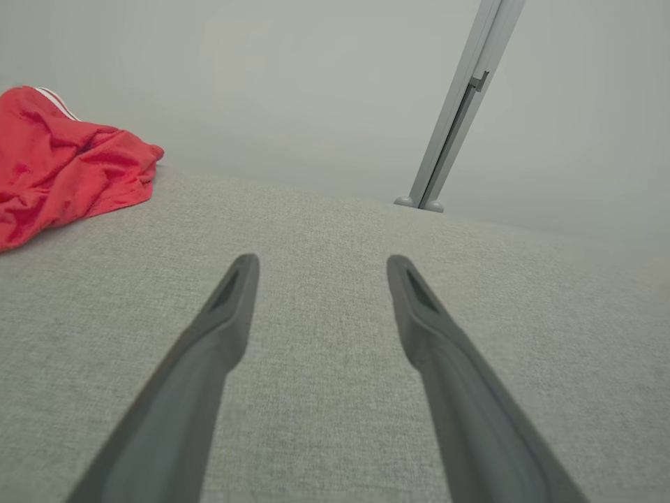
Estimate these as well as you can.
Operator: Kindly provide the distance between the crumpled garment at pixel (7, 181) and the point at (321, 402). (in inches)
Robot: They're about 12.6 in apart.
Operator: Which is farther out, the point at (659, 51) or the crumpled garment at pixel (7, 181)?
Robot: The point at (659, 51), it's more distant.
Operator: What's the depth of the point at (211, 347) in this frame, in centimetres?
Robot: Close to 7.2 cm.
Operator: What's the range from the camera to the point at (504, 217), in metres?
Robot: 0.740 m, roughly.
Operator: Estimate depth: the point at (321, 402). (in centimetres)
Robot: The camera is 18.9 cm from the point at (321, 402).
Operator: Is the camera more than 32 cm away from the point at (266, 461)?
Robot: no
